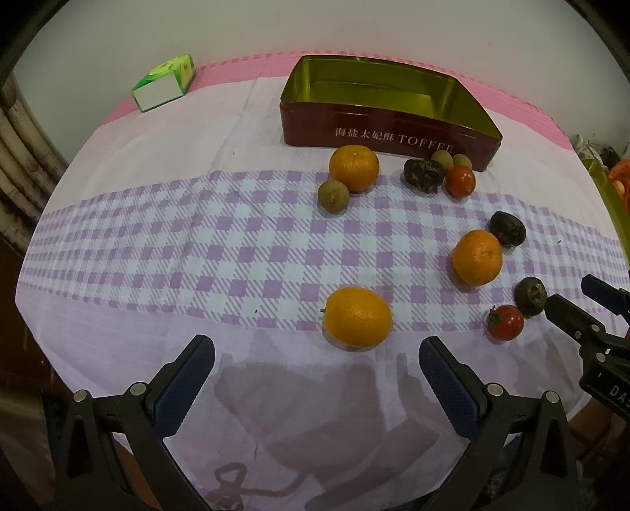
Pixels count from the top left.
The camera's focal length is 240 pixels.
<question>What's the difference between how far the spot at pixel (378, 262) is and how far the spot at pixel (341, 380) is from the camera, in centimeters? Leave out the unit.</question>
<answer>3.2</answer>
<question>how far is the spot at pixel (286, 425) from the spot at pixel (397, 167) in real life
Report lengths in centimeters. Leave out the unit.</question>
<answer>23.2</answer>
<question>Relative to the camera, is the spot at pixel (438, 196) farther off than the spot at pixel (286, 425)? (Y/N)</question>
<answer>Y.</answer>
<question>The spot at pixel (378, 262) and the spot at pixel (438, 196): distance, in centimeters? Leave out the unit.</question>
<answer>9.5</answer>
<question>The spot at pixel (391, 110) — depth, in centimeters? Leave out the unit.</question>
<answer>17.0</answer>
<question>Estimate how far from the lens the spot at pixel (485, 98) is. Report lengths in centimeters. Leave out the unit.</question>
<answer>31.2</answer>
<question>depth of the spot at pixel (397, 167)
Report lengths in centimeters. Leave out the unit.</question>
<answer>21.0</answer>
